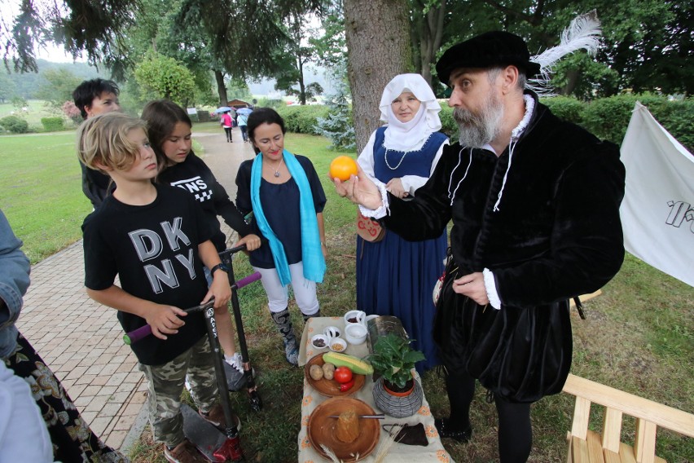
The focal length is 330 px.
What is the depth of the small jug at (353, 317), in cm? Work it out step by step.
Edge pixels: (343, 317), (366, 317)
Actual span ≈ 15.4 cm
Apparent span = 366 − 343 = 23 px
Depth = focal length × actual span / apparent span = 330 × 15.4 / 23 = 221.0 cm
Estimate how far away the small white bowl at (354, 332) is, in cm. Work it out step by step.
Edge pixels: (344, 334), (367, 334)
Actual span ≈ 14.3 cm
Apparent span = 367 − 344 = 23 px
Depth = focal length × actual span / apparent span = 330 × 14.3 / 23 = 205.2 cm
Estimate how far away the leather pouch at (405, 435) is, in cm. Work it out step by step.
Edge pixels: (383, 429), (424, 428)
Actual span ≈ 19.0 cm
Apparent span = √((424 − 383)² + (429 − 428)²) = 41 px
Depth = focal length × actual span / apparent span = 330 × 19.0 / 41 = 152.9 cm
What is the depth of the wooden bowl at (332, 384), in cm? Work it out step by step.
Edge pixels: (306, 364), (356, 392)
Actual span ≈ 30.9 cm
Apparent span = √((356 − 306)² + (392 − 364)²) = 57 px
Depth = focal length × actual span / apparent span = 330 × 30.9 / 57 = 178.9 cm
